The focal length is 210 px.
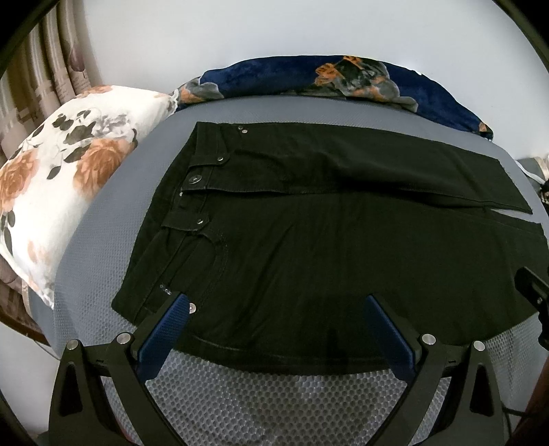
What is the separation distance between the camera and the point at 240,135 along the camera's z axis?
35.3 cm

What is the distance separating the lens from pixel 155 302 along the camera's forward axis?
0.594 feet

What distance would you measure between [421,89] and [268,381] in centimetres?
69.9

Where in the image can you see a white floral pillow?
[62, 192]

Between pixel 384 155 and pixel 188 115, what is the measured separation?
0.472 metres

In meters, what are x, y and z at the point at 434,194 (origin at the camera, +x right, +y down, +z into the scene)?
(0.232, -0.053, 0.239)

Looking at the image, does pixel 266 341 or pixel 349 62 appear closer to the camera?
pixel 266 341

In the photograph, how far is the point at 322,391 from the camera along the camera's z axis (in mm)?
134

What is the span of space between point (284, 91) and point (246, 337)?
22.02 inches

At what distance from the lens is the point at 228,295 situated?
19.0 centimetres

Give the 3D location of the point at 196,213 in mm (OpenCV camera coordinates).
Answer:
(-97, -22, 249)

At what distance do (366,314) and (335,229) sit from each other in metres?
0.135

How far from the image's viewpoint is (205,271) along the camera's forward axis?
0.205 metres

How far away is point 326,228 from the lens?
0.227m

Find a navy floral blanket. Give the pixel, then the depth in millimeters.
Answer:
(343, 79), 417 millimeters

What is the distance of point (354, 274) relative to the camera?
0.194 metres

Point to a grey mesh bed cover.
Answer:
(275, 405)

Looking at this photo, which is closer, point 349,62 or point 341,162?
point 341,162

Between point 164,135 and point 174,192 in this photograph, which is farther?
point 164,135

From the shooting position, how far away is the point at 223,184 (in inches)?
10.60
